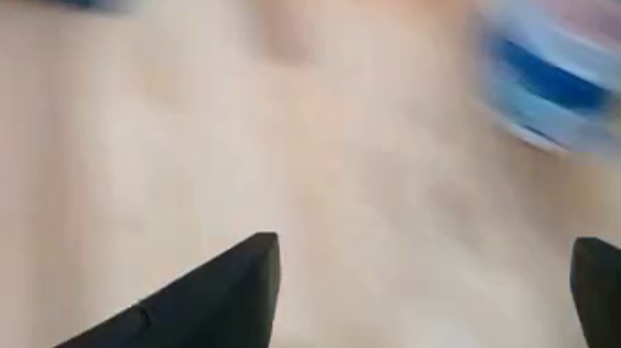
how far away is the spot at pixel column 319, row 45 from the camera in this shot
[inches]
Relative to the camera, the spot at pixel column 319, row 45 sits at a depth of 13.3 inches.

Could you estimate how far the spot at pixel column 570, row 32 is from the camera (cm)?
The spot at pixel column 570, row 32 has a depth from the camera of 22.0 centimeters.

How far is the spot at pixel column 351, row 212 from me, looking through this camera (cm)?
The depth of the spot at pixel column 351, row 212 is 29.3 centimeters.

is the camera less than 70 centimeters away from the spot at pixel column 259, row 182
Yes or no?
yes

